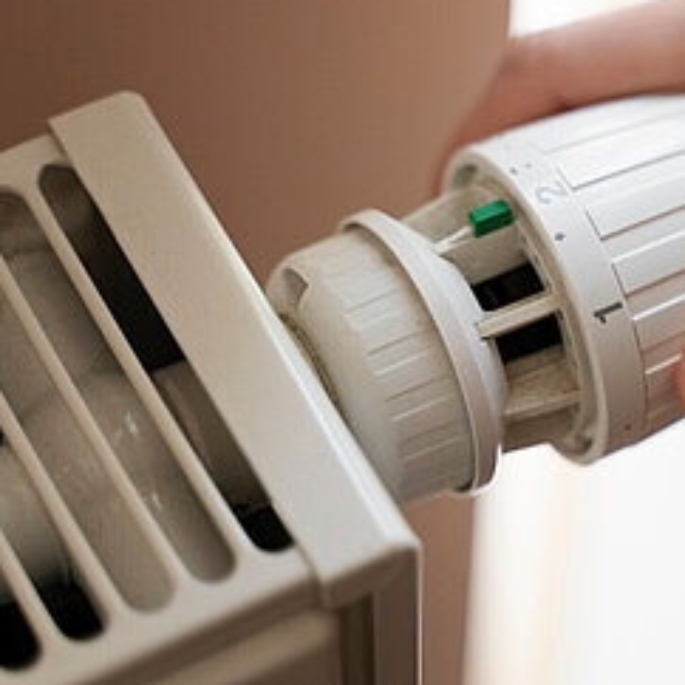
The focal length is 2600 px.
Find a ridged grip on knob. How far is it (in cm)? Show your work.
Location: (638, 239)
Edge pixels: (632, 100), (643, 434)
Size in pixels = √((643 − 632)² + (434 − 100)²) = 334 px
Real size ≈ 5.2 cm
Distance from the camera = focal length × real size ÷ size in pixels = 2600 × 5.2 ÷ 334 = 40.5 cm
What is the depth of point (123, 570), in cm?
35.7
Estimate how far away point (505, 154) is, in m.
0.41
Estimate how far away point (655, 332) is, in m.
0.40
